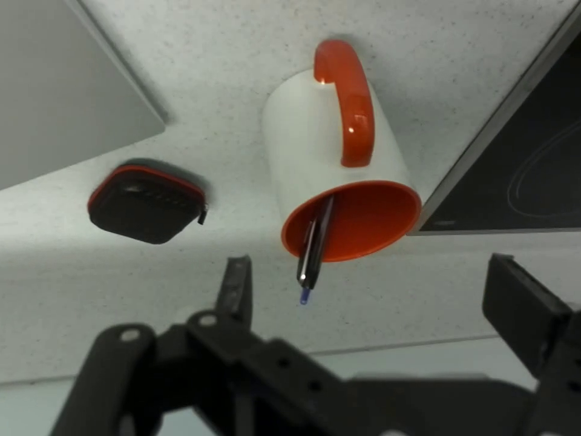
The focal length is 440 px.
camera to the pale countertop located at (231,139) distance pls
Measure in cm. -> 32.2 centimetres.
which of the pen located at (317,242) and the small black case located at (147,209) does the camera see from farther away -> The small black case.
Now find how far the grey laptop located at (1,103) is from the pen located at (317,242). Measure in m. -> 0.195 metres.
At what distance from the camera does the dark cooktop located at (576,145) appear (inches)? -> 15.3 inches.
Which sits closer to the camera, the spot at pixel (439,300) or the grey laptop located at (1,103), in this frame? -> The grey laptop located at (1,103).
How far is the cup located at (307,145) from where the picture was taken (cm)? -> 24.6 centimetres.
